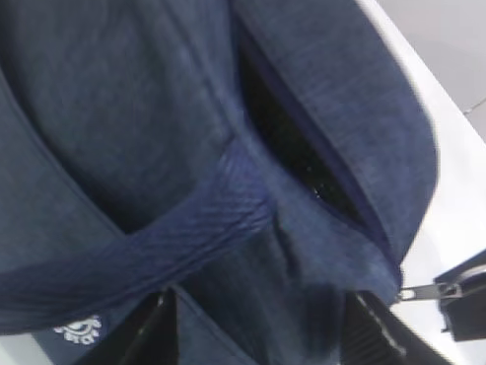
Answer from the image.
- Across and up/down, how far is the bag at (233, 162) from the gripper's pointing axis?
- Left 1 centimeter, then up 4 centimeters.
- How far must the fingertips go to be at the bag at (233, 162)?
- About 4 centimeters.
